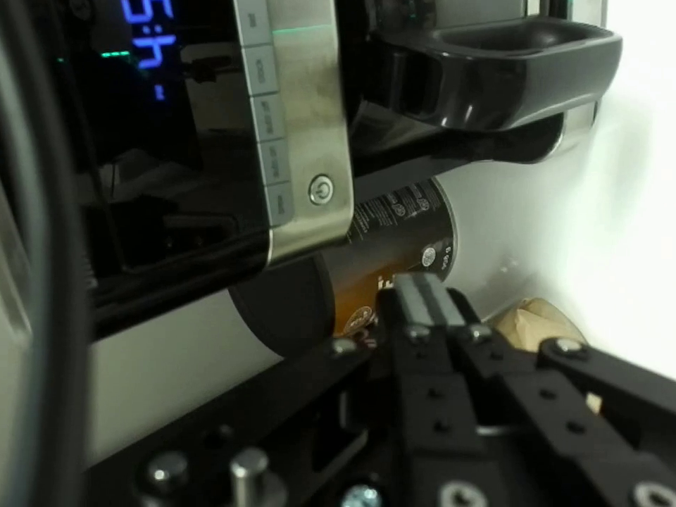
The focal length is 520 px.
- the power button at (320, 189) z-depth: 213 mm
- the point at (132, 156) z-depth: 168 mm
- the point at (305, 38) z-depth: 197 mm
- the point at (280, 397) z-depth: 101 mm
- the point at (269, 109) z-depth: 192 mm
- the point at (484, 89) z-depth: 213 mm
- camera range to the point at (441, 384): 100 mm
